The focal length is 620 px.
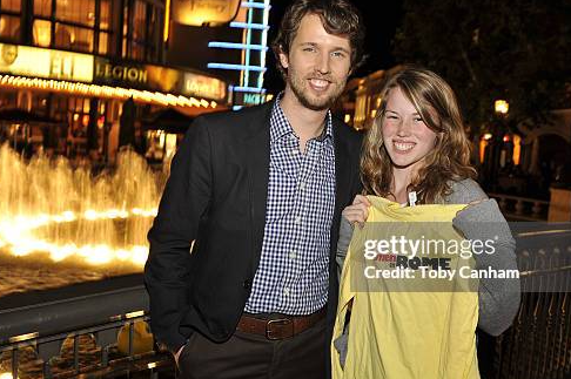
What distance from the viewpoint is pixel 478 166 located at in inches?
1152

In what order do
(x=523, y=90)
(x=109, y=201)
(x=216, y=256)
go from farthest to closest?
(x=523, y=90), (x=109, y=201), (x=216, y=256)

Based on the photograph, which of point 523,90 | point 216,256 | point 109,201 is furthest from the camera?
point 523,90

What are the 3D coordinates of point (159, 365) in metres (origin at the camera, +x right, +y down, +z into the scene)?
(-0.65, 0.91, 3.23)

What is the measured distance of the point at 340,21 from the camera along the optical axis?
2.95 metres

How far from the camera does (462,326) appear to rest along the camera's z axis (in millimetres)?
2584

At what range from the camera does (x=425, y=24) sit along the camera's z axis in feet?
102

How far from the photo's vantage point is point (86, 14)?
3706 cm

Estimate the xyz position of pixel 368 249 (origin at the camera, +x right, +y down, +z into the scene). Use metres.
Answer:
(0.38, 0.27, 2.83)

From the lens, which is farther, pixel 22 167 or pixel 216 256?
pixel 22 167

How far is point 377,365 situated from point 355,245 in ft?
1.76

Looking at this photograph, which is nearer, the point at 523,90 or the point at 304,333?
the point at 304,333

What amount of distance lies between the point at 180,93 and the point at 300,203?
85.3ft

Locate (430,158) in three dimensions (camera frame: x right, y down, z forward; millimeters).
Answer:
(682, -144, 2912)

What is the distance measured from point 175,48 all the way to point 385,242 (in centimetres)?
3775

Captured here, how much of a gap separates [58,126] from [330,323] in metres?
36.1

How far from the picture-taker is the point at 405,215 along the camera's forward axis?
2727mm

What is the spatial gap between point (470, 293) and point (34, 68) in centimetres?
2454

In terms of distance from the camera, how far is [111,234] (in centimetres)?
1473

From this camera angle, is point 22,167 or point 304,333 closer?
point 304,333

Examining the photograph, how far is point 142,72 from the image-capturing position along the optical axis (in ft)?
88.8

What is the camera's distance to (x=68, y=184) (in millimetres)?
19907

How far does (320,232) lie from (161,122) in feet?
80.9
